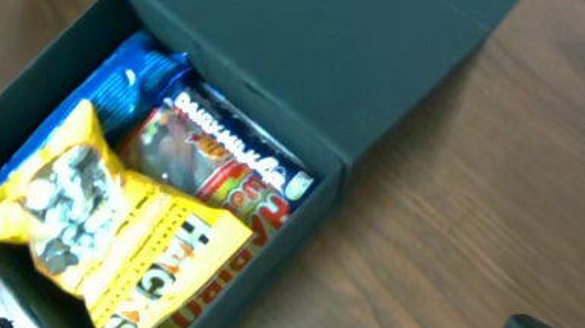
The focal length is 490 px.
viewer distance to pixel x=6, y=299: 13.4 inches
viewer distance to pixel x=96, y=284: 11.2 inches
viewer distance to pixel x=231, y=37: 12.2 inches
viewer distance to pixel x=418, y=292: 12.9 inches
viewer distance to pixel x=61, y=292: 12.6 inches
